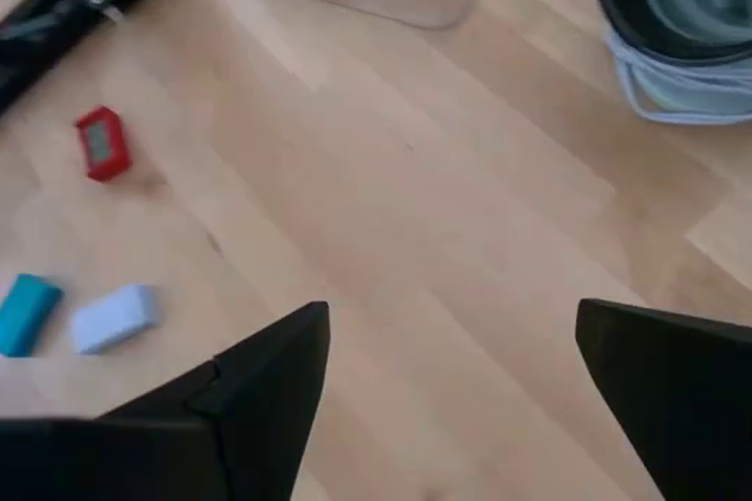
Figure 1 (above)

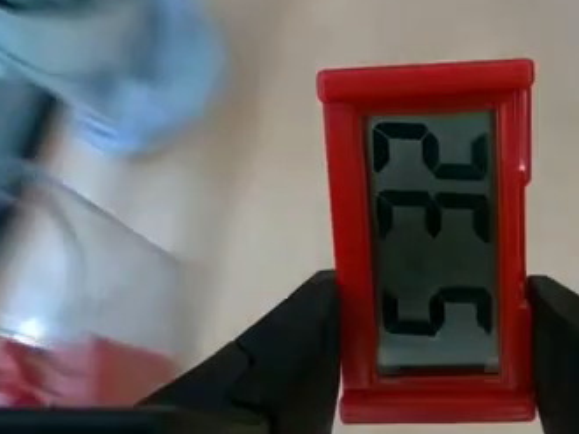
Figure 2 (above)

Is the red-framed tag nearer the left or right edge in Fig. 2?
Right

